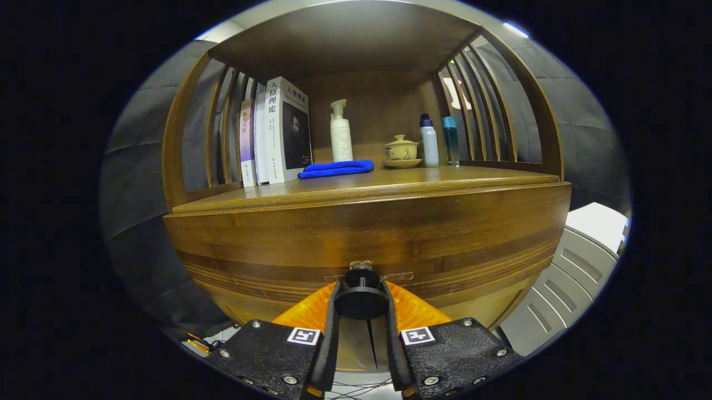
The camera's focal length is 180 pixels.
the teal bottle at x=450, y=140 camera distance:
37 cm
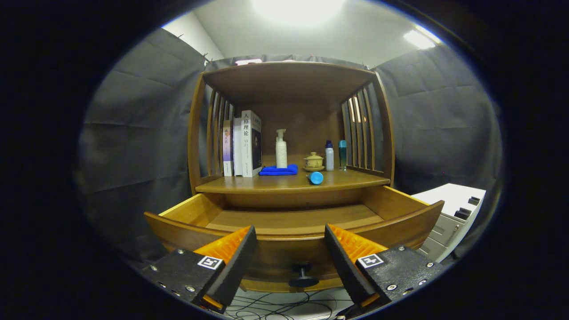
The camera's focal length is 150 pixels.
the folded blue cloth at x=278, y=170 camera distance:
51 cm
